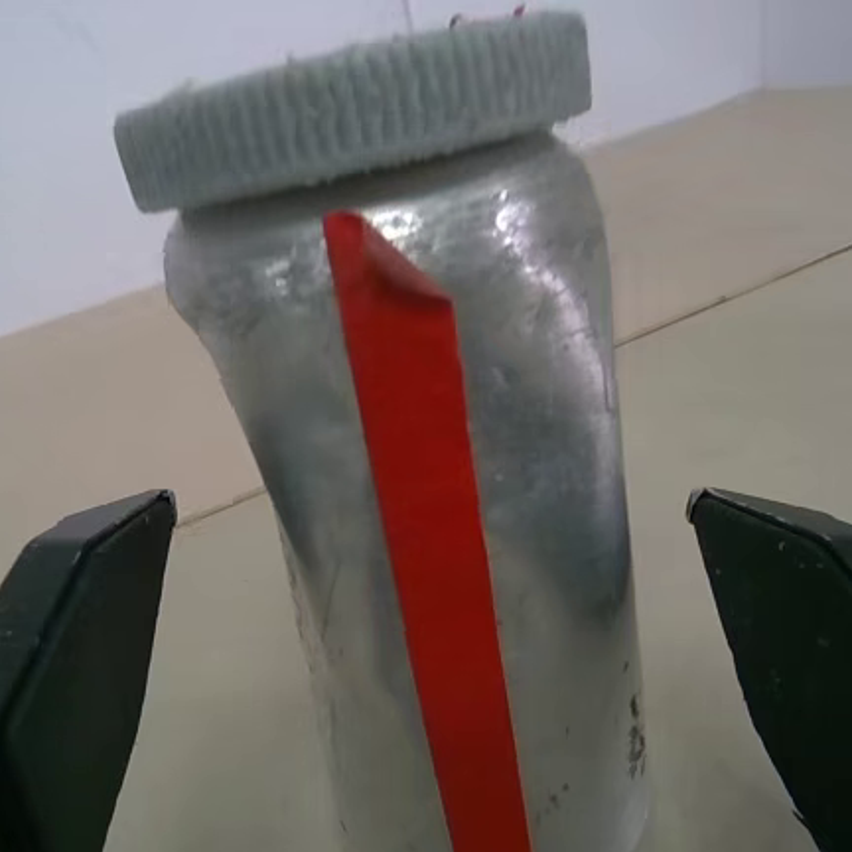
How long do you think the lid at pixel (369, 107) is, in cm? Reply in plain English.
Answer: Along its longest axis, the lid at pixel (369, 107) measures 4.4 cm.
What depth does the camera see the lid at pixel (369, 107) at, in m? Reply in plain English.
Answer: From the lens, the lid at pixel (369, 107) is about 0.061 m away.
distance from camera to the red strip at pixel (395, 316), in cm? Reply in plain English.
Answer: In this image, the depth of the red strip at pixel (395, 316) is roughly 6.7 cm.
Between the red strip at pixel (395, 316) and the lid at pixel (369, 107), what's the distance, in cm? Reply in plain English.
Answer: Straight-line distance, the red strip at pixel (395, 316) to the lid at pixel (369, 107): 1.7 cm.
